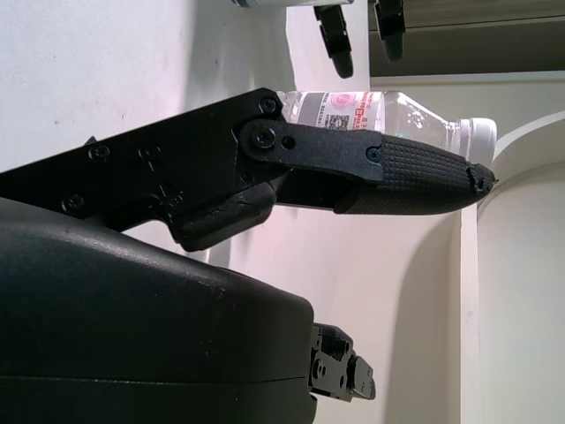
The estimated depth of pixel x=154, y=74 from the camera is 7.3 in.
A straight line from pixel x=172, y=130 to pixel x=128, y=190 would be 0.6 in long.
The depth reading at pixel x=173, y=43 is 7.7 in.
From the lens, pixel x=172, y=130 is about 3.0 in away.
